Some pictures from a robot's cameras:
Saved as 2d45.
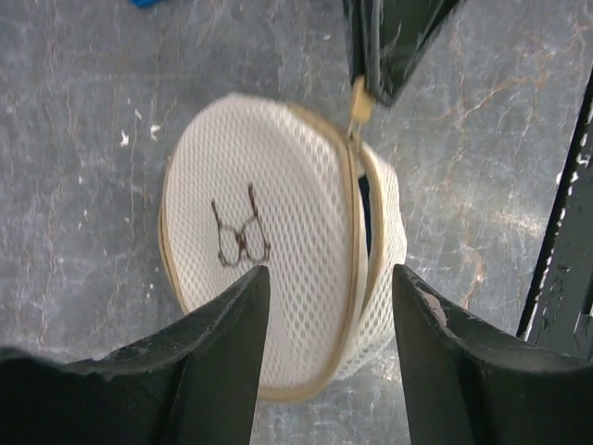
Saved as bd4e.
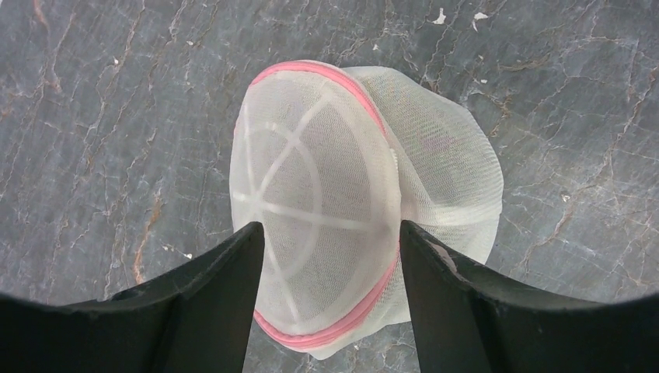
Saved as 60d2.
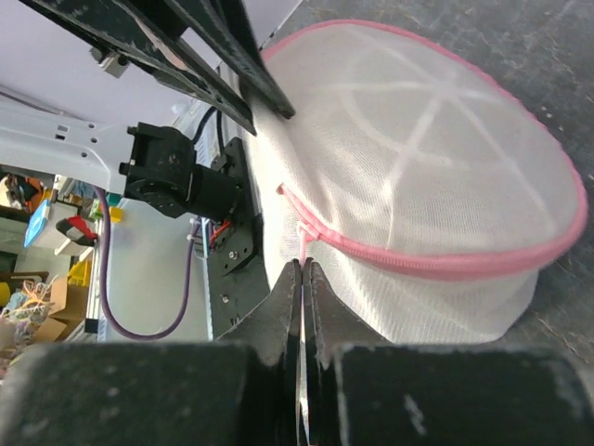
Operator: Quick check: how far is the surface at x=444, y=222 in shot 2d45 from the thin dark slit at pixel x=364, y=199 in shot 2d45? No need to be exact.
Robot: 183 mm
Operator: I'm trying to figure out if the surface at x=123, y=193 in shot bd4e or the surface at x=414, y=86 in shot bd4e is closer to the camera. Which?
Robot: the surface at x=414, y=86 in shot bd4e
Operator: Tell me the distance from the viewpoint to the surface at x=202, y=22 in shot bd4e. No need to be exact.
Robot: 273 mm
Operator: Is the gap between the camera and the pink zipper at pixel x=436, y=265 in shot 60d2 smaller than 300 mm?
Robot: yes
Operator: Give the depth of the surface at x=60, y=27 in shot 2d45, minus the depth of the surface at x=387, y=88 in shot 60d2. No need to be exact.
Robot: 171 mm
